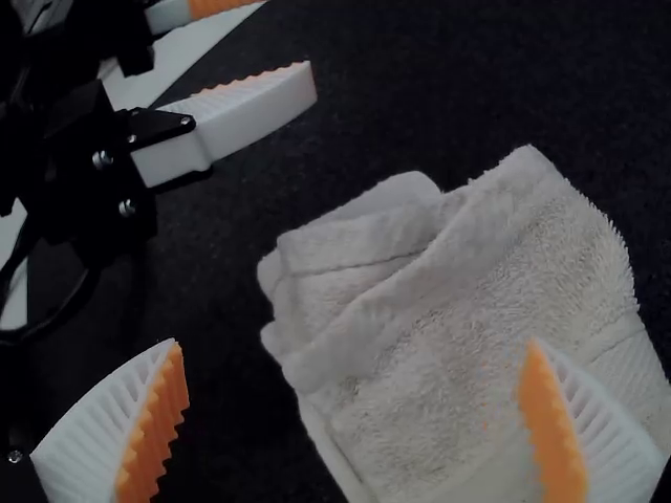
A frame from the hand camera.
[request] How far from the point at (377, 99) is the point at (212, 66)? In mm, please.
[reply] 179
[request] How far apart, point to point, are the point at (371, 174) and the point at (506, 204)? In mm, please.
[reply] 117
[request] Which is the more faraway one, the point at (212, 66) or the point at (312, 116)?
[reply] point at (212, 66)
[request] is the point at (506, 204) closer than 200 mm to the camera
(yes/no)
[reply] Yes.
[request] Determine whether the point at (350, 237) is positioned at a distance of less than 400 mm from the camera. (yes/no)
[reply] Yes.
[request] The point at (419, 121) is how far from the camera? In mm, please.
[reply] 265
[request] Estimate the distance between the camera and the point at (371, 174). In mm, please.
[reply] 266
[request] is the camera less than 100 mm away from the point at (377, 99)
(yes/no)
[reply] No.
